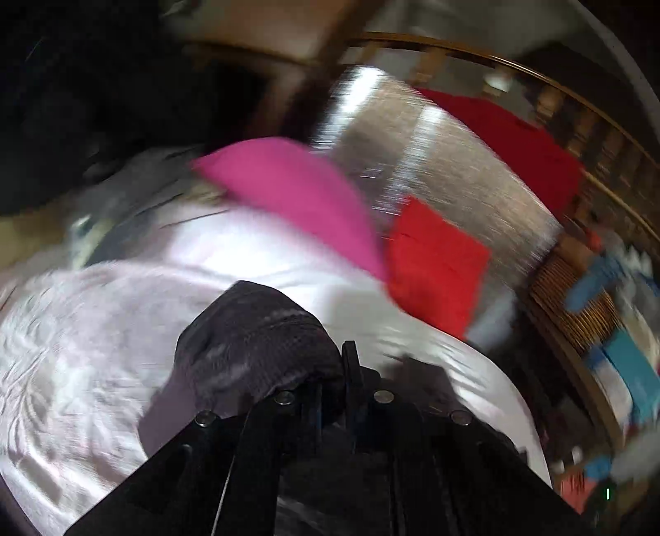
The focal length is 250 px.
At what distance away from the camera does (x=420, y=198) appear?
85.0cm

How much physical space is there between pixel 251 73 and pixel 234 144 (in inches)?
13.16

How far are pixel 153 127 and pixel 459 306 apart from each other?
964 mm

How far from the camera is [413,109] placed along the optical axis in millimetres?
690

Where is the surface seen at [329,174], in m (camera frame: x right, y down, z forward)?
(0.002, -0.256, 0.556)

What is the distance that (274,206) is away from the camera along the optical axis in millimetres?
432

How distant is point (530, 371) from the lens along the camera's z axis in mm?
860

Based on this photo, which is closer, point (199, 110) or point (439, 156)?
point (199, 110)

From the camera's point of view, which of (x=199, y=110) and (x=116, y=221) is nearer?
(x=116, y=221)

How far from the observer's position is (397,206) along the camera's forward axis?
87.2cm

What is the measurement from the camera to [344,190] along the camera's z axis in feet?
1.800

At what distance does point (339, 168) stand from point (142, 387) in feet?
2.795

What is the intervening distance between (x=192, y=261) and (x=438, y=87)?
1019 mm

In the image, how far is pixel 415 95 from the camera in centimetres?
66.2

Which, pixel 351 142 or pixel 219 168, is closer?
pixel 219 168

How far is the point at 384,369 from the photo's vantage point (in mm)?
446

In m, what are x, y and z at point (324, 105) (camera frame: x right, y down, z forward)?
(-0.015, -0.622, 0.723)

